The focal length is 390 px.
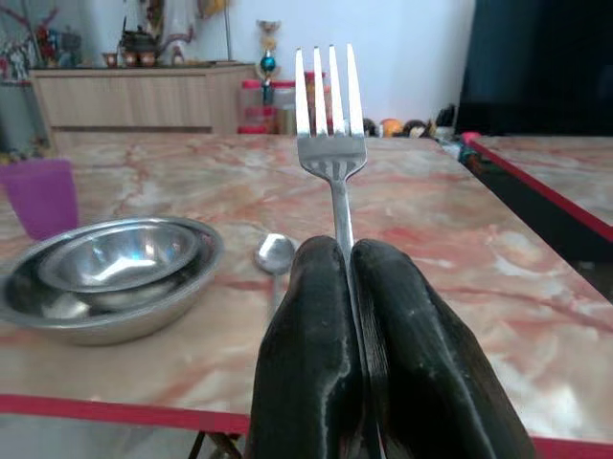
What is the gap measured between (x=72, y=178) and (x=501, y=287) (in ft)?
1.561

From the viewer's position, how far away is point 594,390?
257 mm

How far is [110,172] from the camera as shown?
725 millimetres

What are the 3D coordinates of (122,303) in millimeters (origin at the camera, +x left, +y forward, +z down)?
(138, 288, 56)

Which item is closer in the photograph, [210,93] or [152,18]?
[210,93]

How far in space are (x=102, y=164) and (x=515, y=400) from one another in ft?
2.608

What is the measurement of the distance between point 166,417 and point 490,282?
0.304 meters

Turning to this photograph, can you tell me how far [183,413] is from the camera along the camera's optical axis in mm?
241

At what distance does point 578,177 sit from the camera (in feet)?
2.369

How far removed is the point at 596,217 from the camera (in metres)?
0.541

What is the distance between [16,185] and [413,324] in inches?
18.76

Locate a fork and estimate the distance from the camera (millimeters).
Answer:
(331, 151), 133 millimeters

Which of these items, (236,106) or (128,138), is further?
(236,106)

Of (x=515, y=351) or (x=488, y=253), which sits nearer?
(x=515, y=351)

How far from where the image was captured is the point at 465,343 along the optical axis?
6.3 cm

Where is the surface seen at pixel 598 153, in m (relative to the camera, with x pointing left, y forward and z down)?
(-0.658, 0.884, -0.170)

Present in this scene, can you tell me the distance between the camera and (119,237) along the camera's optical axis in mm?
366

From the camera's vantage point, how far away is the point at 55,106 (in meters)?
1.233
